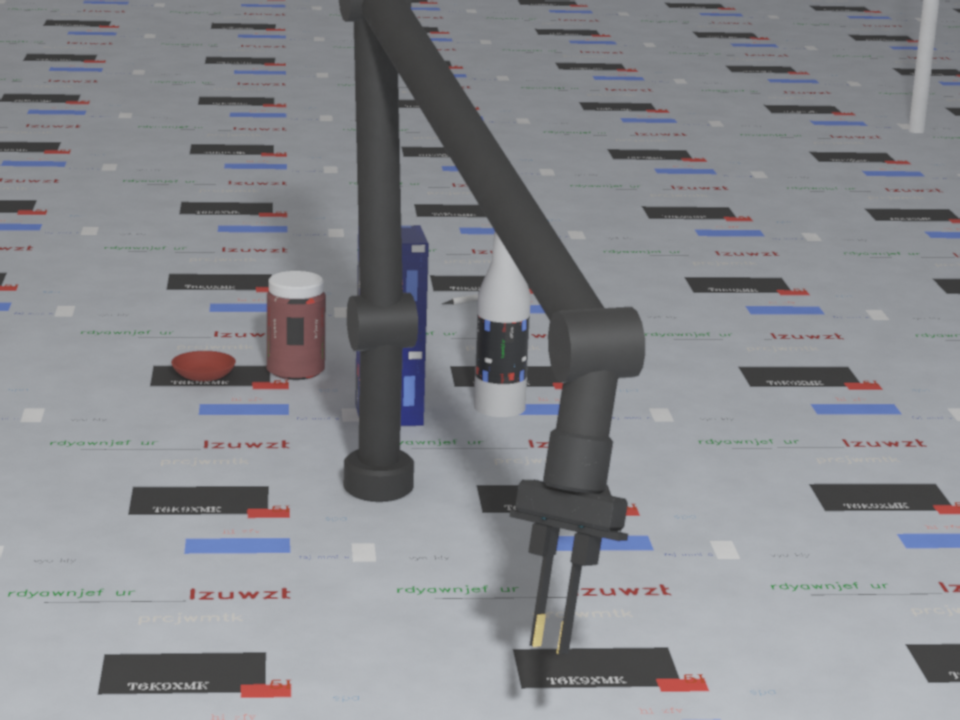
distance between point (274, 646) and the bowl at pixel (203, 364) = 0.70m
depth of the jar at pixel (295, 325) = 2.36m
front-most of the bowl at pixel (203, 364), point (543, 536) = Point (543, 536)
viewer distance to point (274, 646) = 1.77m
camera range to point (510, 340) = 2.27m
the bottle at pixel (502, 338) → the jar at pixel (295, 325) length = 0.26m
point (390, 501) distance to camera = 2.07m
